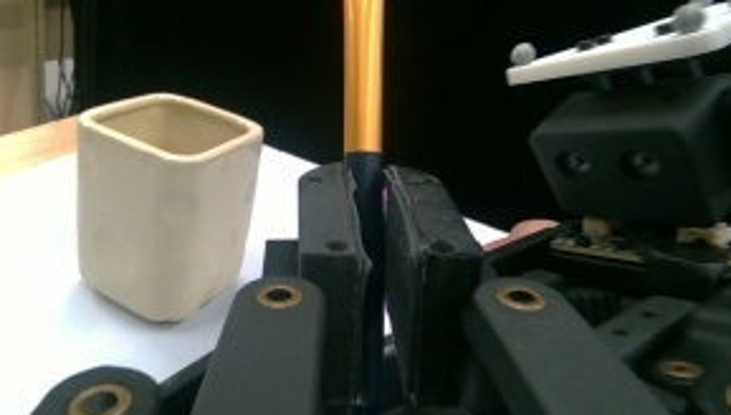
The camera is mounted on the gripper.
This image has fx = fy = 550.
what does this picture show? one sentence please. a black robot gripper holding a thin gold and dark stick upright next to a cream-colored cup on a white surface.
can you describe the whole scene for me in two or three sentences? a black robot gripper is holding a thin upright stick with a shiny gold-orange upper part and a dark lower part. to the left, a cream-colored cup with rounded square sides stands on a white surface. the background is mostly black, and there's more black robot hardware with a white plate on top at the right.
distance camera the point at (502, 363)
I need it in cm. Number only. 6.7
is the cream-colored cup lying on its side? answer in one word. no
